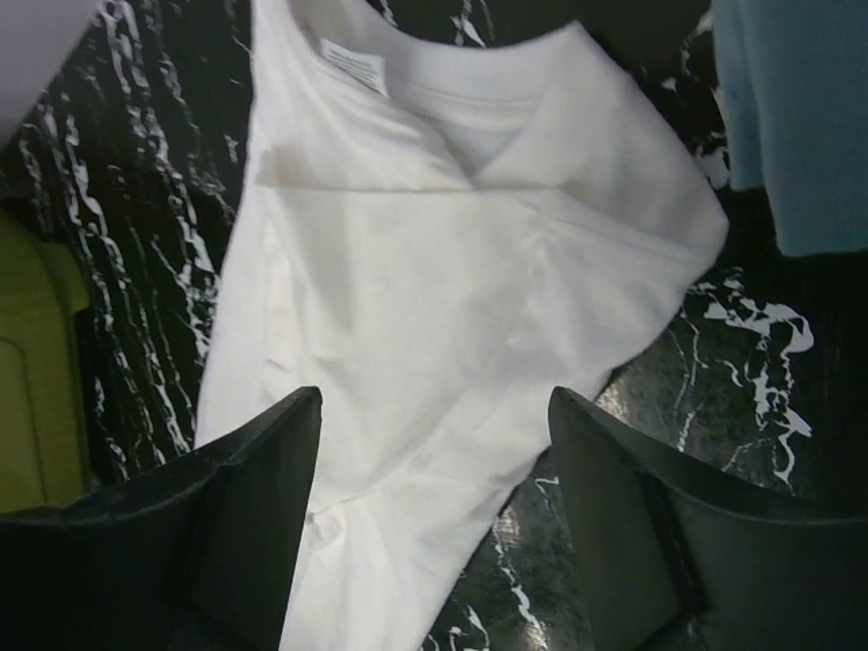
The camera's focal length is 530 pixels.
Robot, is the cloth near (402, 281) under 6 inches from your finger tips?
=> Yes
